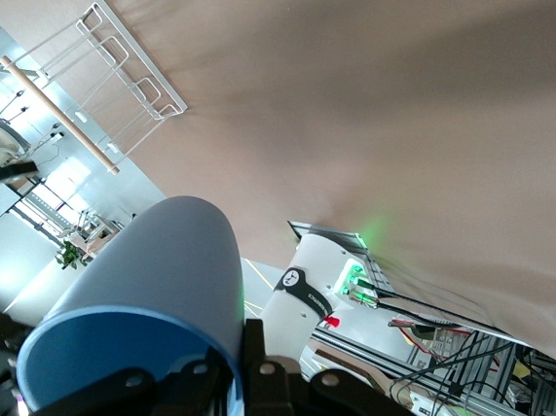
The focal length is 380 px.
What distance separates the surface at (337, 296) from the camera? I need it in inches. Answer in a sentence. Measured from the camera, the surface at (337, 296) is 29.7 inches away.
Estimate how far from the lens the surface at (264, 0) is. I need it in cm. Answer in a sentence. Looking through the camera, the surface at (264, 0) is about 42.7 centimeters away.
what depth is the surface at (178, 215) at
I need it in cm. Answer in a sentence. The distance from the camera to the surface at (178, 215) is 17.5 centimeters.
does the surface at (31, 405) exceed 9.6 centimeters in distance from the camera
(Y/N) Y.
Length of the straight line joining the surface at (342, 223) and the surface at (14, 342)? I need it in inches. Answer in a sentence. The actual distance between the surface at (342, 223) and the surface at (14, 342) is close to 21.9 inches.
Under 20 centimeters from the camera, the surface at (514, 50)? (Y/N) N.
